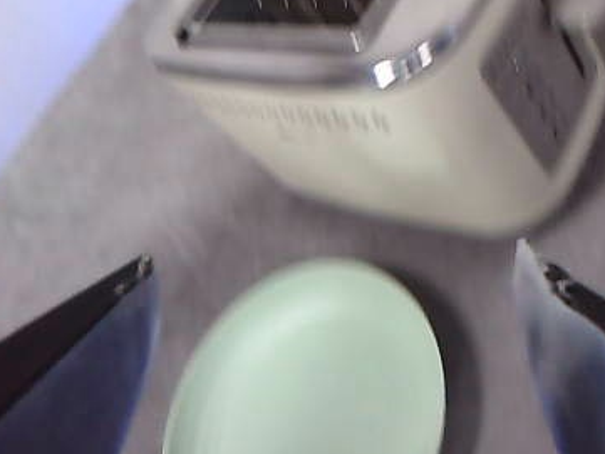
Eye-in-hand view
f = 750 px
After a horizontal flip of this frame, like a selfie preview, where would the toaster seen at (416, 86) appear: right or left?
left
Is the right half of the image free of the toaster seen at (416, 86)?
no
